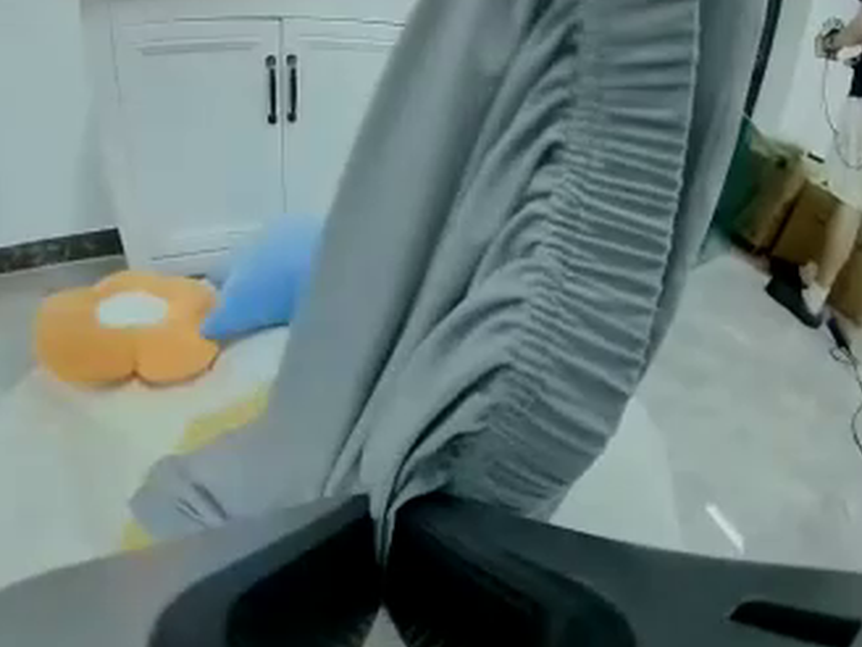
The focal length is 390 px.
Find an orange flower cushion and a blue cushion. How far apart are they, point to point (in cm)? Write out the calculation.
Orange flower cushion: pixel (119, 332), depth ≈ 47.8 cm
Blue cushion: pixel (258, 285), depth ≈ 57.3 cm
Offset across the image ≈ 18.4 cm
Depth offset = 57.3 - 47.8 = 9.5 cm
Straight-line distance = sqrt(offset across the image^2 + depth offset^2) = sqrt(18.4^2 + 9.5^2) = 20.7 cm
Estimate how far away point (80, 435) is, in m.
0.40
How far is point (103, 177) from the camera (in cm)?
101.6
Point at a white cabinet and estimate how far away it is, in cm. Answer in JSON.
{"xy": [250, 111], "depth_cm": 67.1}
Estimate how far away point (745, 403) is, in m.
0.77
